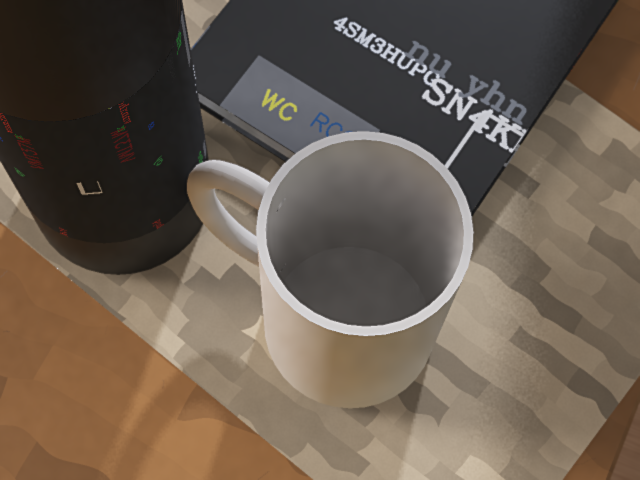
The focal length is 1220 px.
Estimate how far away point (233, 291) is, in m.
0.50
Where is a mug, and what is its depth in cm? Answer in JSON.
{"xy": [348, 259], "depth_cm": 50.5}
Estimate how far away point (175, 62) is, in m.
0.38
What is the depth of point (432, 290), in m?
0.48
